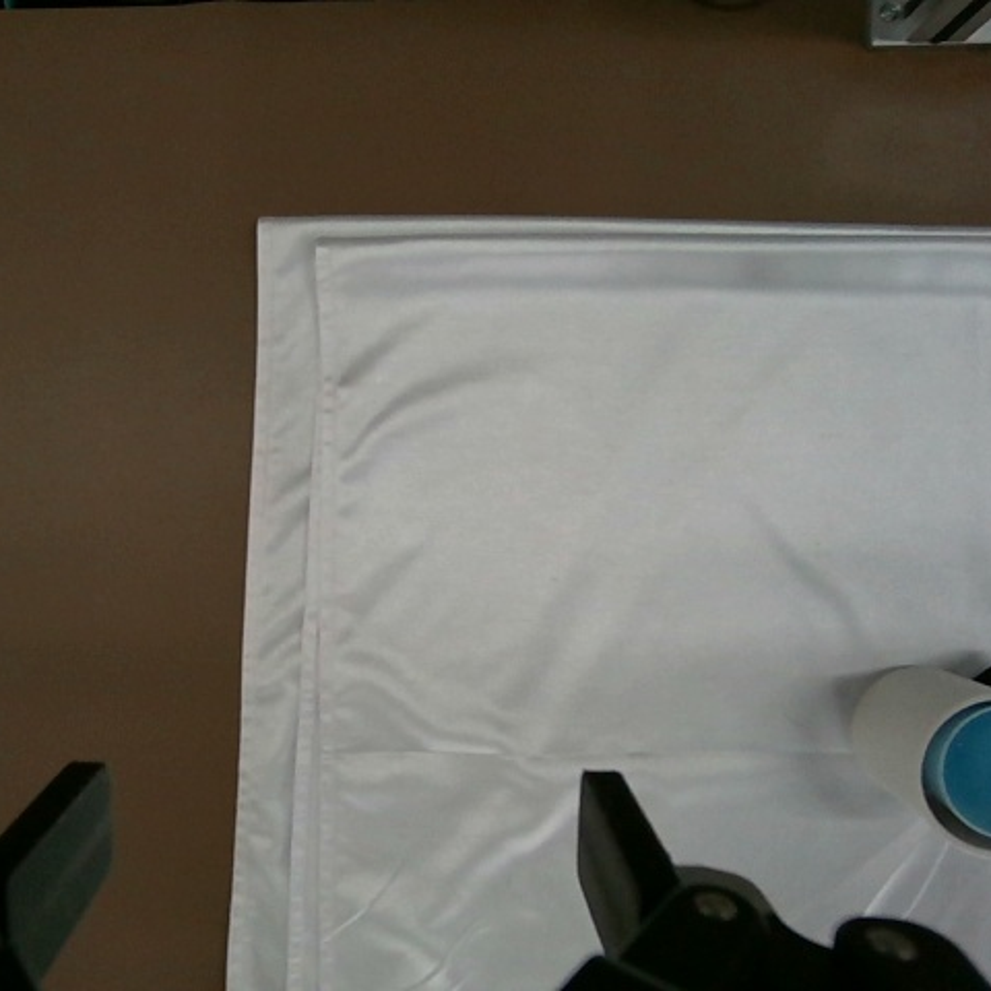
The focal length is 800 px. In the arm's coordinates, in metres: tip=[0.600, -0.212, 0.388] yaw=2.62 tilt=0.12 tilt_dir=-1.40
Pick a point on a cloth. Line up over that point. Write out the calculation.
Cloth: pixel (612, 494)
Going straight down, the gripper lands at: (428, 598)
Error right in the image: about 0.126 m
Error up in the image: about 0.068 m
Image right, in the arm's axes = (cos(yaw), sin(yaw)) = (cos(2.62), sin(2.62)) = (-0.867, 0.498)
Image up, in the arm's axes = (-sin(yaw), cos(yaw)) = (-0.498, -0.867)
Move = error right * image right + error up * image up = 0.126 * (-0.867, 0.498) + 0.068 * (-0.498, -0.867) = (-0.143, 0.004) m
Target = tip + move = (0.600, -0.212) + (-0.143, 0.004) = (0.457, -0.208) m
Distance to move = sqrt((-0.143)^2 + 0.004^2) = 0.143 m
Lined up before the move (within 0.02 m)? 0.143 >= 0.02, so no
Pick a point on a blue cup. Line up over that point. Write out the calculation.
Blue cup: pixel (989, 758)
Going straight down, the gripper lands at: (428, 598)
Error right in the image: about 0.317 m
Error up in the image: about -0.086 m
Image right, in the arm's axes = (cos(yaw), sin(yaw)) = (cos(2.62), sin(2.62)) = (-0.867, 0.498)
Image up, in the arm's axes = (-sin(yaw), cos(yaw)) = (-0.498, -0.867)
Move = error right * image right + error up * image up = 0.317 * (-0.867, 0.498) + (-0.086) * (-0.498, -0.867) = (-0.232, 0.232) m
Target = tip + move = (0.600, -0.212) + (-0.232, 0.232) = (0.368, 0.020) m
Distance to move = sqrt((-0.232)^2 + 0.232^2) = 0.328 m
Lined up before the move (within 0.02 m)? 0.328 >= 0.02, so no
